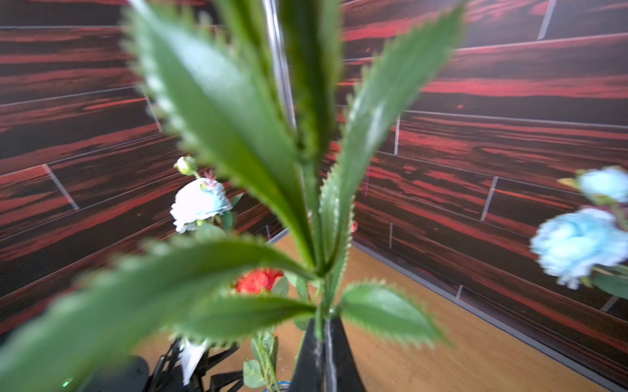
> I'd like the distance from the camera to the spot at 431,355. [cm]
Approximately 53.6 centimeters.
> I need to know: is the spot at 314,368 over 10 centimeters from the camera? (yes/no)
No
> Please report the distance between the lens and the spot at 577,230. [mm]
217 millimeters.
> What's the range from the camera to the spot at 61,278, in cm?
It's 54.3 centimeters away.
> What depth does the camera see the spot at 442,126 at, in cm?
It's about 49.3 centimeters away.
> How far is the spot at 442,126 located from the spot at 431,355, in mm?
Roughly 511 millimeters.
